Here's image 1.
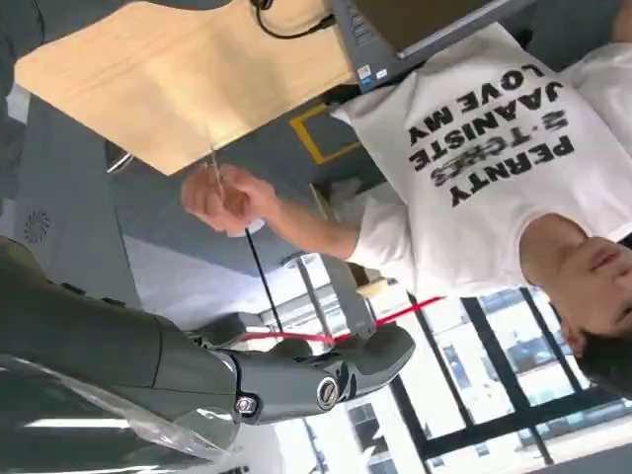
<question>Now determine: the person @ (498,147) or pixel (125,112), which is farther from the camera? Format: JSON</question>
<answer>{"answer": "person @ (498,147)"}</answer>
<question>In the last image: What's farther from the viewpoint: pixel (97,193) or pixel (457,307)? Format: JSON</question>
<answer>{"answer": "pixel (457,307)"}</answer>
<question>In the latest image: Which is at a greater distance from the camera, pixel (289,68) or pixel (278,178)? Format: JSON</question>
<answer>{"answer": "pixel (278,178)"}</answer>
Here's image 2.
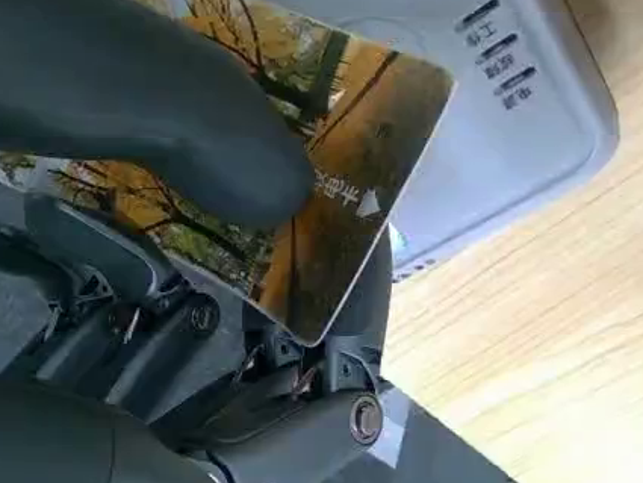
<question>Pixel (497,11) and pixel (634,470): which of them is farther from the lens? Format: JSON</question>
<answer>{"answer": "pixel (634,470)"}</answer>
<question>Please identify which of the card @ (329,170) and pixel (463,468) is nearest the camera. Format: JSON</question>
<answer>{"answer": "card @ (329,170)"}</answer>
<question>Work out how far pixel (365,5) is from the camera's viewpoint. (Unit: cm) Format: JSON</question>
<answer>{"answer_cm": 13}</answer>
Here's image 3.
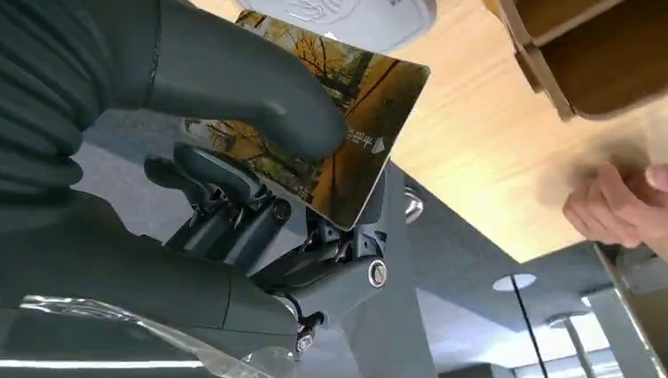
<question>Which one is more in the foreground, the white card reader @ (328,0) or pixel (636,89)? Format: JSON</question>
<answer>{"answer": "pixel (636,89)"}</answer>
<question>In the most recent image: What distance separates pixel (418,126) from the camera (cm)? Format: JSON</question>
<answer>{"answer_cm": 31}</answer>
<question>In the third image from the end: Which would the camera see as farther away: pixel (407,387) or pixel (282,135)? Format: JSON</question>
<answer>{"answer": "pixel (407,387)"}</answer>
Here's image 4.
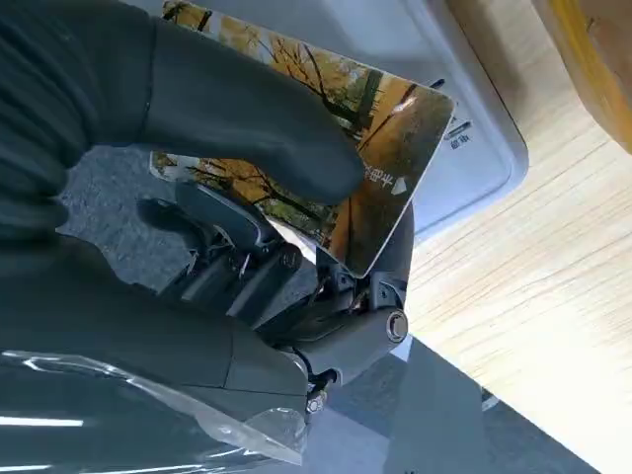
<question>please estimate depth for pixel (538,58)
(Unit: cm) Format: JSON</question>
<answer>{"answer_cm": 13}</answer>
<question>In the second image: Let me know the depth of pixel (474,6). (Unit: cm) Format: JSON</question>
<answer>{"answer_cm": 13}</answer>
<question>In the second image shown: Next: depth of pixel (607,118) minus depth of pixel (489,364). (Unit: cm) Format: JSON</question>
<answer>{"answer_cm": -8}</answer>
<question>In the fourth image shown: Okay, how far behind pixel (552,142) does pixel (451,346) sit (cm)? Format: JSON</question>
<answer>{"answer_cm": 8}</answer>
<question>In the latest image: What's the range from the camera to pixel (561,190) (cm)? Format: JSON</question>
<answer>{"answer_cm": 15}</answer>
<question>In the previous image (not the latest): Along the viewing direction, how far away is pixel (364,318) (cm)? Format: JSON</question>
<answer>{"answer_cm": 101}</answer>
